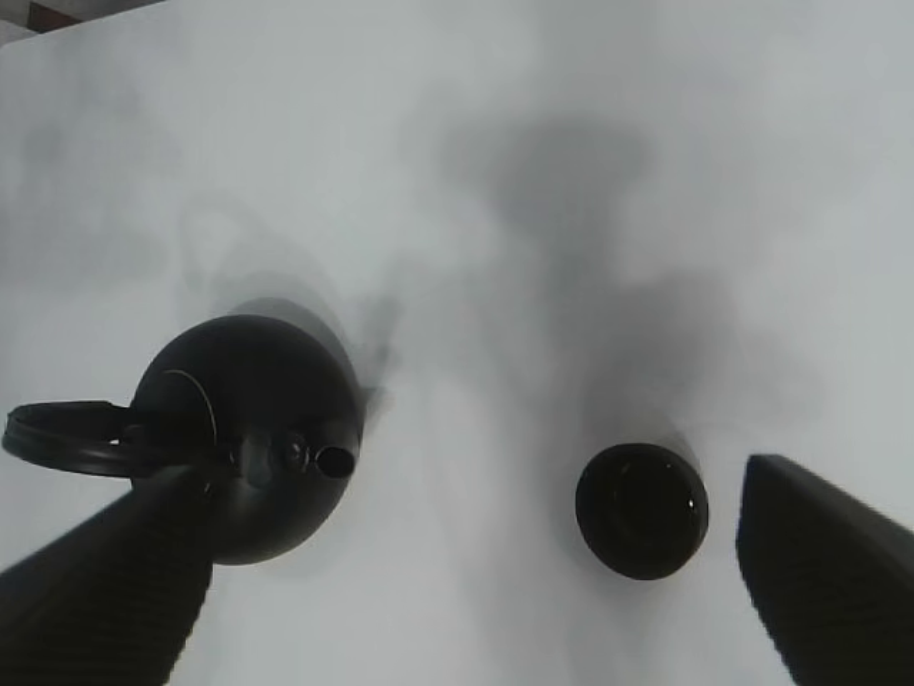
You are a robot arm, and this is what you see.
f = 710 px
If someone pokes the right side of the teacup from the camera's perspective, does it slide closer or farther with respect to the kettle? Closer
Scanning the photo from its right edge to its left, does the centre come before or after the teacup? After
